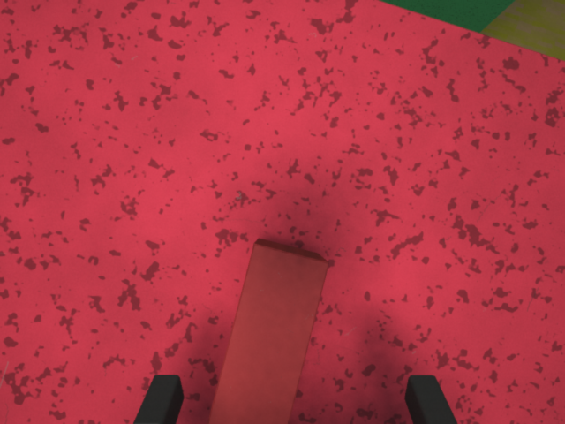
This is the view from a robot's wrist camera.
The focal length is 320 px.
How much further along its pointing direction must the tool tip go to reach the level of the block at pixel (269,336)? 3.2 cm or so.
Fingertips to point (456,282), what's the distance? The fingertips are 12.1 cm from point (456,282).
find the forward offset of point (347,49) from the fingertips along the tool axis I'd say 12.9 cm.
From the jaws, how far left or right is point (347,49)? Something like 3.0 cm right.
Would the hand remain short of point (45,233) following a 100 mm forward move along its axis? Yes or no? no
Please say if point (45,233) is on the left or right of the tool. Hmm, left.
